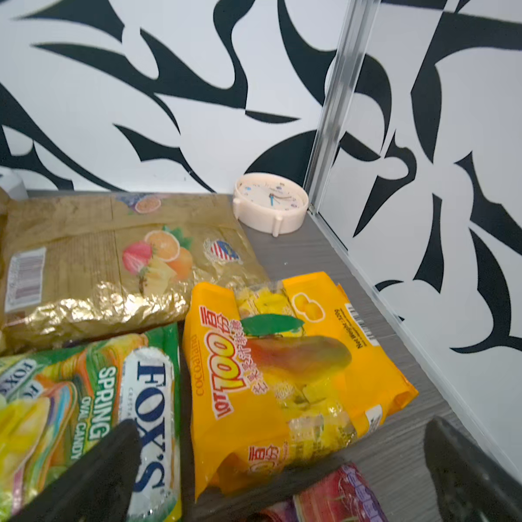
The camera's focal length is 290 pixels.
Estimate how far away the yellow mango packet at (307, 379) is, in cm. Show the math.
Real span ~ 15.1 cm
Edges: (192, 391), (400, 371)
Span in pixels = sqrt((400 - 192)**2 + (391 - 371)**2) = 209 px
Distance from the camera = focal length * real span / span in pixels = 290 * 15.1 / 209 = 21.0 cm
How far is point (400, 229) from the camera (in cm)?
42.5
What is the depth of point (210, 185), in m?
0.54
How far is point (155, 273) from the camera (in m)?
0.27
